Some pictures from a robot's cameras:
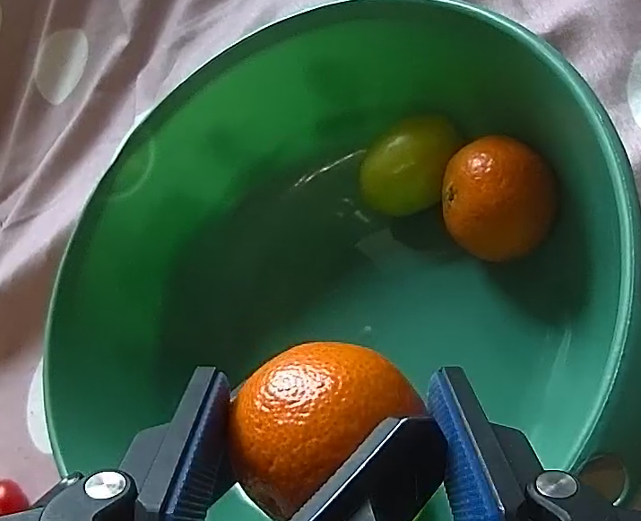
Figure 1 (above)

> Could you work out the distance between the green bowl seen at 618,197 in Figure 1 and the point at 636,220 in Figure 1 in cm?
0.7 centimetres.
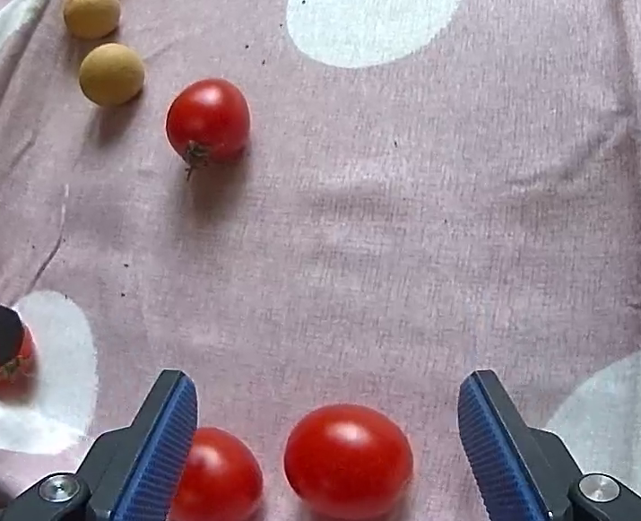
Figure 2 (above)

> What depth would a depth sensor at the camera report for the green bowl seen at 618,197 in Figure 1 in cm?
10.8 centimetres.
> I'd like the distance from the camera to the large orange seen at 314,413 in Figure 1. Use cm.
10.3 centimetres.
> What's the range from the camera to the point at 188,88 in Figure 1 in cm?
21.3 centimetres.
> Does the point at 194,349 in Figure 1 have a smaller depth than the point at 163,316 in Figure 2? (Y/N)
N.
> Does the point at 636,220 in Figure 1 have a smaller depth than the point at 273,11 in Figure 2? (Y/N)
Y.
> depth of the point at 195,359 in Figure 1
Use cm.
23.8 centimetres.
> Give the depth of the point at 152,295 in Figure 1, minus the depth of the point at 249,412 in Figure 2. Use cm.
8.5 centimetres.
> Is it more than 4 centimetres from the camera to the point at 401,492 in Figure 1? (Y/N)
Y.
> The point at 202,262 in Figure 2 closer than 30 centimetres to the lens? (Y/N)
Y.
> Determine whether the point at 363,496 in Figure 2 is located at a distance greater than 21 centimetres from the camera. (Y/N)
N.
